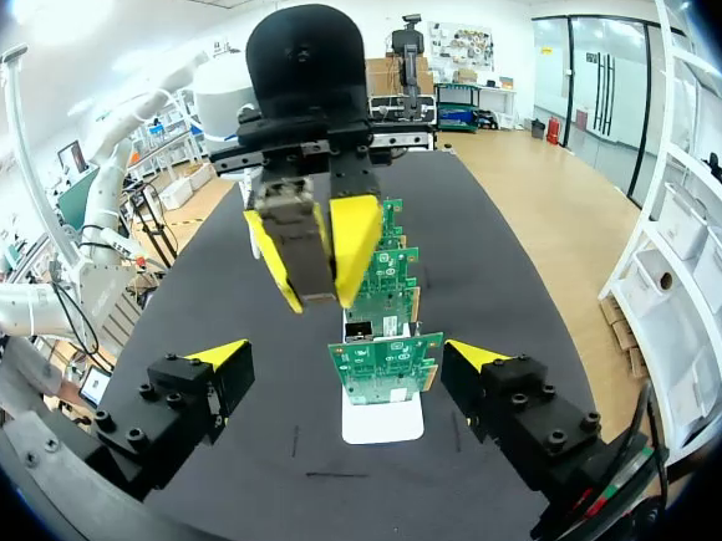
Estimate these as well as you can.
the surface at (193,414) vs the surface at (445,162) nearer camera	The surface at (193,414).
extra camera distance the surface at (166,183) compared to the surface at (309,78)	300.8 centimeters.
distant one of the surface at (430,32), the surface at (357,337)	The surface at (430,32).
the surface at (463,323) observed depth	30.5 centimeters.
